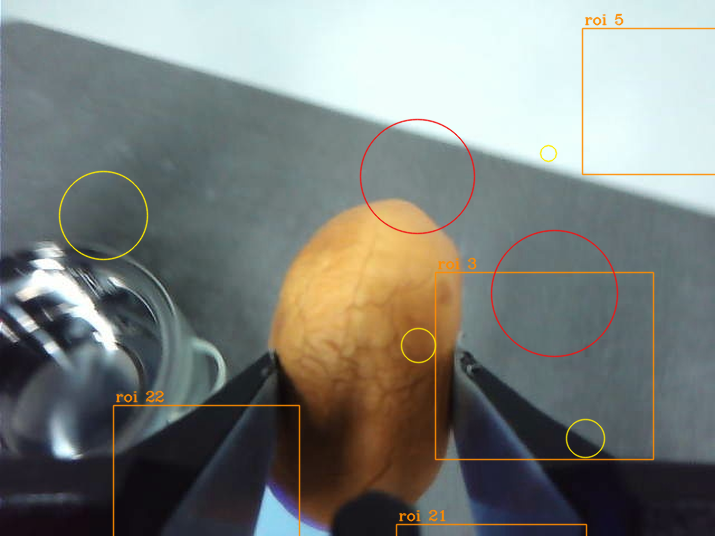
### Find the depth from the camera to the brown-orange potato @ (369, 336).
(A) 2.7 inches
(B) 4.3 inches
B

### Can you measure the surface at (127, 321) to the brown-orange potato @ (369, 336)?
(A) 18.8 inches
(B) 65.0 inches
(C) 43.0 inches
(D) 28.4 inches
A

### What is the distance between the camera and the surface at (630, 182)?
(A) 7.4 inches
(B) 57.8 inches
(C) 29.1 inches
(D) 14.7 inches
C

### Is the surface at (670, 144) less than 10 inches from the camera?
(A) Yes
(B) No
B

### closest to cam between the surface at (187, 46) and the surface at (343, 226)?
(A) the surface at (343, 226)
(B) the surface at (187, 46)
A

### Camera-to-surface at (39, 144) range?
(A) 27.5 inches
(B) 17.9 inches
A

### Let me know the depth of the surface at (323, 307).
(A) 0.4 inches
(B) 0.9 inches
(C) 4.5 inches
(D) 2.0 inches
C

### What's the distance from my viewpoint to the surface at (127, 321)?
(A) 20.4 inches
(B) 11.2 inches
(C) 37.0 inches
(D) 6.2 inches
A

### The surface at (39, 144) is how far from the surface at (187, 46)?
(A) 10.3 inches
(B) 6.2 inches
A

